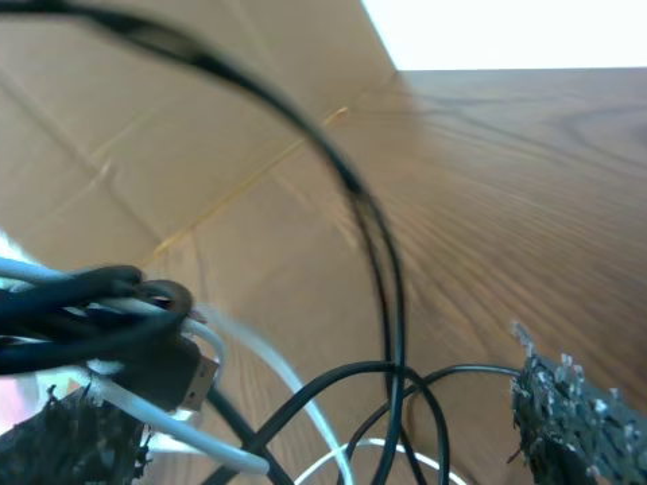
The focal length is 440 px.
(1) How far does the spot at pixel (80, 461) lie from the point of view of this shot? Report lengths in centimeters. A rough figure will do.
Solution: about 8 cm
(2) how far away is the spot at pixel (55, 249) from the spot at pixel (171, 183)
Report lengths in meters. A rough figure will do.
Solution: about 0.25 m
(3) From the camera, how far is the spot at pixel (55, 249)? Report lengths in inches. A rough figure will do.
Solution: about 32 in
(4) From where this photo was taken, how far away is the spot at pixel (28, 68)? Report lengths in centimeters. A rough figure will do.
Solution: about 71 cm
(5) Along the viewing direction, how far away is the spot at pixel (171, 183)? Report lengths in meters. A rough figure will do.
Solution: about 0.85 m
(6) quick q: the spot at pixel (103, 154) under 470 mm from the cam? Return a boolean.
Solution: false
